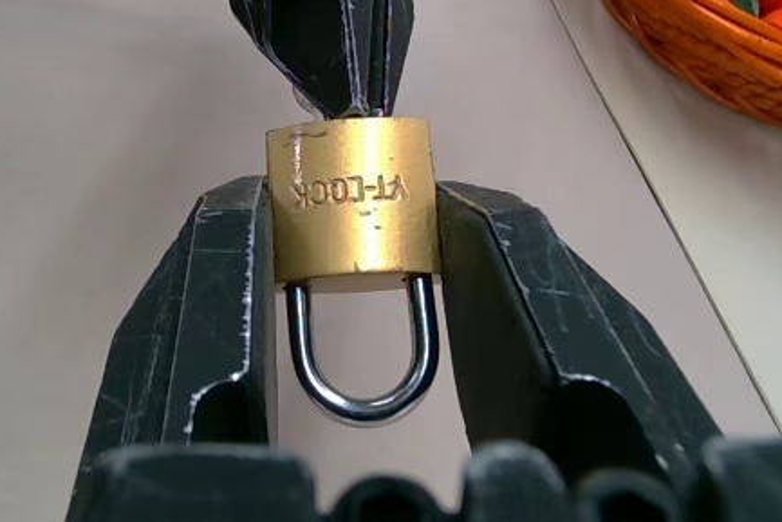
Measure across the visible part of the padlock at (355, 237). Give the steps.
Real size ≈ 4.2 cm
Edge pixels: (347, 119), (368, 423)
Apparent size = sqrt((368 - 347)^2 + (423 - 119)^2) = 305 px
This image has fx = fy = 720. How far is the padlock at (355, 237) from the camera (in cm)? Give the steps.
Depth = focal length * real size / apparent size = 720 * 4.2 / 305 = 9.9 cm
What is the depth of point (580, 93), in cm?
35.3
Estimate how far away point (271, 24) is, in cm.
11.3
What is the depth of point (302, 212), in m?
0.102
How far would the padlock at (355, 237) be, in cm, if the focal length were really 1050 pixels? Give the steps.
Depth = focal length * real size / apparent size = 1050 * 4.2 / 305 = 14.5 cm
